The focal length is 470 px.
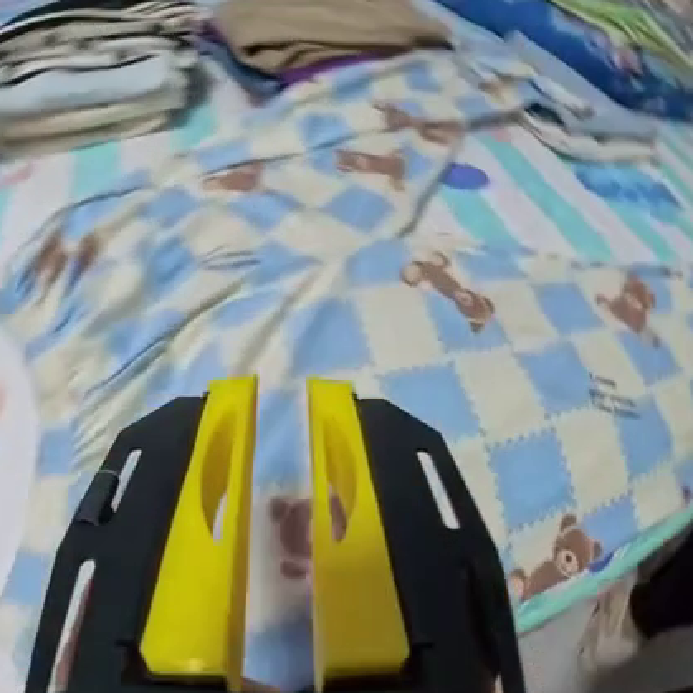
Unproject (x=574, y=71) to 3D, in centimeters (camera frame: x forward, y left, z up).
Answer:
(133.9, -78.8, 92.2)

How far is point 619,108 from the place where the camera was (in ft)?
4.158

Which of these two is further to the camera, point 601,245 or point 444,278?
point 601,245

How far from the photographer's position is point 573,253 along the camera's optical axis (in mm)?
850

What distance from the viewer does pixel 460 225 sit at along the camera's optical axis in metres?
0.837

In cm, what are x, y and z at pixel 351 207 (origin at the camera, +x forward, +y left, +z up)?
(78.0, -1.2, 23.7)

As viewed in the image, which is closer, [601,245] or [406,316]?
[406,316]

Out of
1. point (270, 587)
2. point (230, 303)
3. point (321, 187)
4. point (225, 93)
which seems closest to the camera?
point (270, 587)

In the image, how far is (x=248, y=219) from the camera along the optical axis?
73.5 cm

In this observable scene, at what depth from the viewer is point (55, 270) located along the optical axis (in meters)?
0.598

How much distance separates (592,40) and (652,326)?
1277mm

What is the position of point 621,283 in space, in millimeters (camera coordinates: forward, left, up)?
(799, -517, 123)

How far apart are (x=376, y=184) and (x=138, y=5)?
2.153 ft

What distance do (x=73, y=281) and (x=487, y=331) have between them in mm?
599

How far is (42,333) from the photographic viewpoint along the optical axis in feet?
1.753

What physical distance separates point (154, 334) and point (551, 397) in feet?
1.742

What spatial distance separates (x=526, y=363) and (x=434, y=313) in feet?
0.489

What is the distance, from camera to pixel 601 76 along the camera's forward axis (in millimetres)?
1397

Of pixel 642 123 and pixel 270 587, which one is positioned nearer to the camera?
pixel 270 587

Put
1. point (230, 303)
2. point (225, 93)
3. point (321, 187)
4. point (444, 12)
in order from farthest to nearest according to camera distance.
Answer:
point (444, 12) > point (225, 93) > point (321, 187) > point (230, 303)

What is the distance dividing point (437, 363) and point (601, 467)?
0.264 m

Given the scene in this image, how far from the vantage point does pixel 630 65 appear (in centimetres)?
131.3

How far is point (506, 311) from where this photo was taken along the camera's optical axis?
69.6 cm
